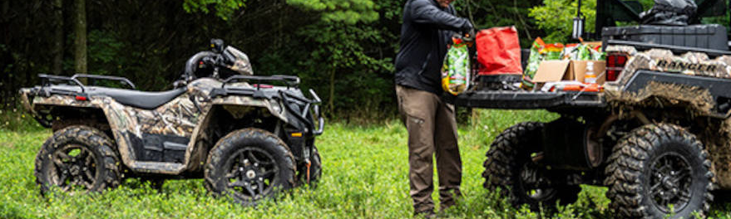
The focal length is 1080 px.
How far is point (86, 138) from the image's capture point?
8311mm

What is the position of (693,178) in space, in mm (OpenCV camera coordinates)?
(2109, 447, 7002)

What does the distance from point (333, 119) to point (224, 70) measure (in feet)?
47.8

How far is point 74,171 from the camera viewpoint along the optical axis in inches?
333

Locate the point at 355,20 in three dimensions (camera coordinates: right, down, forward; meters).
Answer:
(-0.22, -1.97, 23.87)

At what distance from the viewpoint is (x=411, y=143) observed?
24.3 feet

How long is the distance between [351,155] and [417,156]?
246 inches

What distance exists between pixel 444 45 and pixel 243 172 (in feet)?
6.28

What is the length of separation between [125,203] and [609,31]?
3563mm

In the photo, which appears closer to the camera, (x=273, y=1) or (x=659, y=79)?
(x=659, y=79)

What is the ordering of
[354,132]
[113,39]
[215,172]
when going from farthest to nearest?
[113,39] > [354,132] > [215,172]

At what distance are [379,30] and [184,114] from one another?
18.7m

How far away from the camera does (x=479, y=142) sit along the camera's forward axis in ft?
53.4

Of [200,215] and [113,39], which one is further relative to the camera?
[113,39]

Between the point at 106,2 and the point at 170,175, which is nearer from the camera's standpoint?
the point at 170,175

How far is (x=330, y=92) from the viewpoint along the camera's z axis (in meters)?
25.6

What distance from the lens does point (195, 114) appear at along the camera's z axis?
8.41 metres

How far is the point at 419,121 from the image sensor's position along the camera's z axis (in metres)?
7.28

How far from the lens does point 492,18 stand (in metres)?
26.7

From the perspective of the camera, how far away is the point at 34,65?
82.2 feet

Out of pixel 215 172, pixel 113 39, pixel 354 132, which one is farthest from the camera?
pixel 113 39

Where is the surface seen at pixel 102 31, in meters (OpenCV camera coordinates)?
(-6.20, -1.83, 25.45)

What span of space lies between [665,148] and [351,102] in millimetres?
19513
